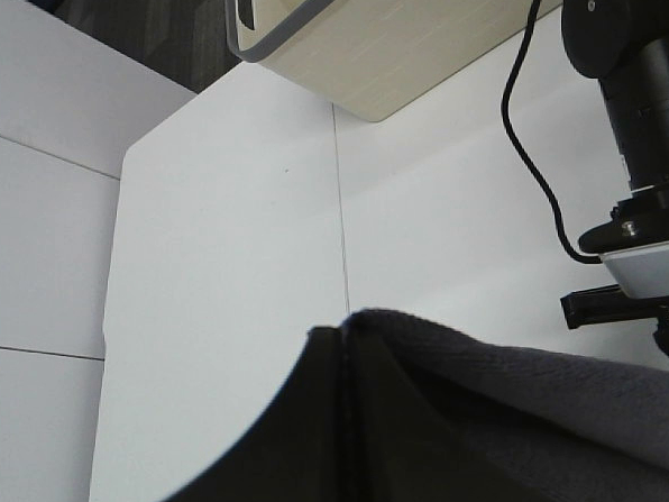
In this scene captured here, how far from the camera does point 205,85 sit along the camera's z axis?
2678 mm

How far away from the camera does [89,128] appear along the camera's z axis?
4.179ft

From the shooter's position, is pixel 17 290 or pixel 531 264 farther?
pixel 17 290

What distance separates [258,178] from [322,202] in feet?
0.529

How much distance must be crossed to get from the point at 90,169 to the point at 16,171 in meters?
0.162

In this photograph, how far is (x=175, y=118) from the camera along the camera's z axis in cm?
110.4

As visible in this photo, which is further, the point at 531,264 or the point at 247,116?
the point at 247,116

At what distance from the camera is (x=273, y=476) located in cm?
6.8

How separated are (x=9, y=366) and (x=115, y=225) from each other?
1.214 ft

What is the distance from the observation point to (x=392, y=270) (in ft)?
2.065

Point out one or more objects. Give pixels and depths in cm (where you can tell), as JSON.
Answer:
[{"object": "towel", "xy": [522, 401]}, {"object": "beige bin", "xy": [411, 43], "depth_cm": 57.8}]

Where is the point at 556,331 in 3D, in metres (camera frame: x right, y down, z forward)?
(0.193, 0.070, 0.489)

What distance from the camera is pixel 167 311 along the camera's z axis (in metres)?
0.931

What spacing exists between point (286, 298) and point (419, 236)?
21.5 cm

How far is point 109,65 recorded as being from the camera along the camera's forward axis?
1.413m

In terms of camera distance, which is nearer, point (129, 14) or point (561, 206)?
point (561, 206)

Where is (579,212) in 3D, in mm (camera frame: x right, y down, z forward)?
(221, -35, 500)

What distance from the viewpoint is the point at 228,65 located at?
8.485 ft
